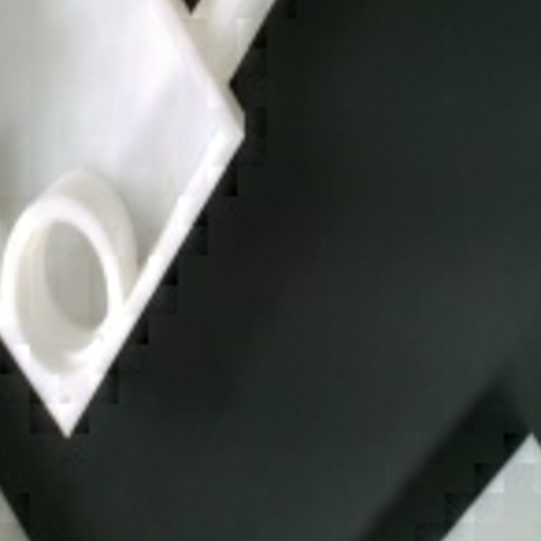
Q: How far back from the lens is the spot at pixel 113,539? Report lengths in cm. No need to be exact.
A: 20 cm
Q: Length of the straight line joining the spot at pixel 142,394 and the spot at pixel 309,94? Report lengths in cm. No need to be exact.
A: 8 cm
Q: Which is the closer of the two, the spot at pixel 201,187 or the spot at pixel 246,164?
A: The spot at pixel 201,187
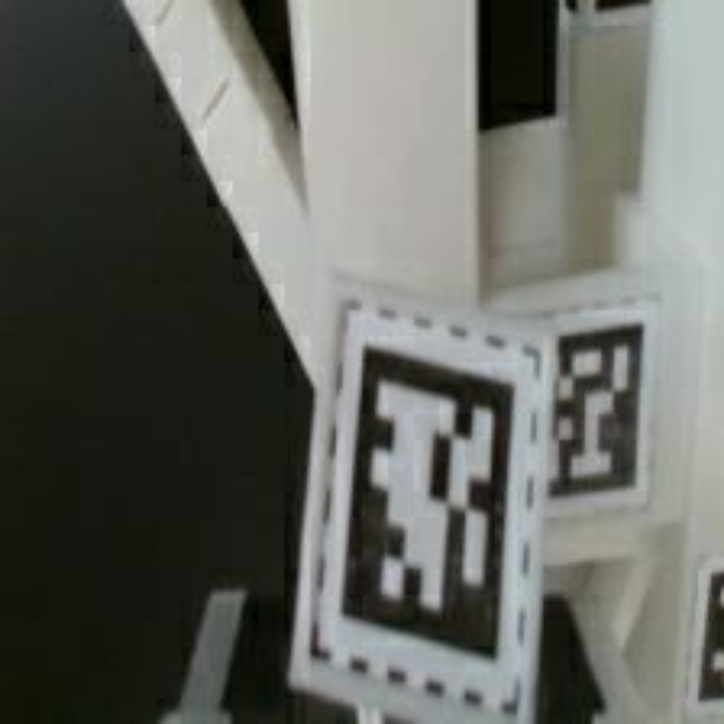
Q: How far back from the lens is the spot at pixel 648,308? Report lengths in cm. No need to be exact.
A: 10 cm
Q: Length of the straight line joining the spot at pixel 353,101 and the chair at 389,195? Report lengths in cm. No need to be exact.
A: 1 cm
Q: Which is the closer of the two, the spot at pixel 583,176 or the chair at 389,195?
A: The chair at 389,195
